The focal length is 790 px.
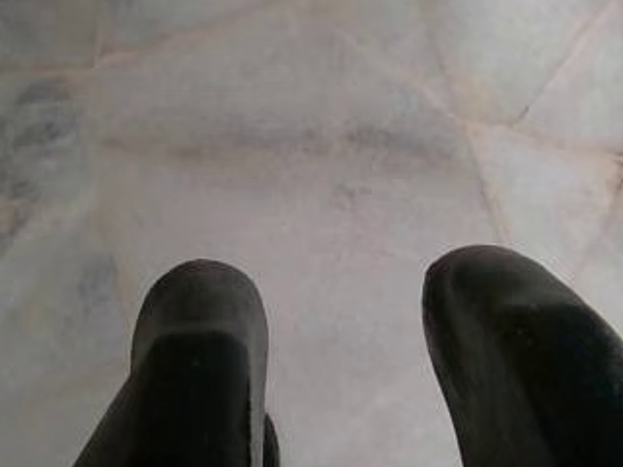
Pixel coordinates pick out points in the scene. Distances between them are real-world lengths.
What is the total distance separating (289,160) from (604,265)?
0.267 meters

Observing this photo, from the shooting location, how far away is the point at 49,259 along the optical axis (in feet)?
2.080

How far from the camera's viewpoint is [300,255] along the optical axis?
0.638m

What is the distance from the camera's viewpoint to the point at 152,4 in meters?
0.657

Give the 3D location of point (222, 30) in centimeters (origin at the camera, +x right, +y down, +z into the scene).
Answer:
(-7.4, -16.8, 65.5)

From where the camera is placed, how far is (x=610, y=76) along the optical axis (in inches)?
25.92

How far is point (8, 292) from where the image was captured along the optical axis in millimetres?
631

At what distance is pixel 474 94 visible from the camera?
0.653 meters

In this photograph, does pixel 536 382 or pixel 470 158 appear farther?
pixel 470 158

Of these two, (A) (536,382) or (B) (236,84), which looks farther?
(B) (236,84)

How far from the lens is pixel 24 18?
65.4 centimetres

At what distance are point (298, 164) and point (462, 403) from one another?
559 mm

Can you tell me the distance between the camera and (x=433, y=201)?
2.111 feet

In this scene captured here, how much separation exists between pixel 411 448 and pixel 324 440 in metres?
0.070

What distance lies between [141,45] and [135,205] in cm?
13.4

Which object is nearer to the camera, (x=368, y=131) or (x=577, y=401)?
(x=577, y=401)

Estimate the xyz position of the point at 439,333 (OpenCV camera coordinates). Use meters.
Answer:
(0.016, 0.013, 0.098)

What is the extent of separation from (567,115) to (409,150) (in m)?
0.131

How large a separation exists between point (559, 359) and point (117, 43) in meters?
0.634

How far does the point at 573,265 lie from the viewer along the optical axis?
25.22 inches

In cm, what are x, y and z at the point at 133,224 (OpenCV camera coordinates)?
(-14.7, -0.7, 63.8)
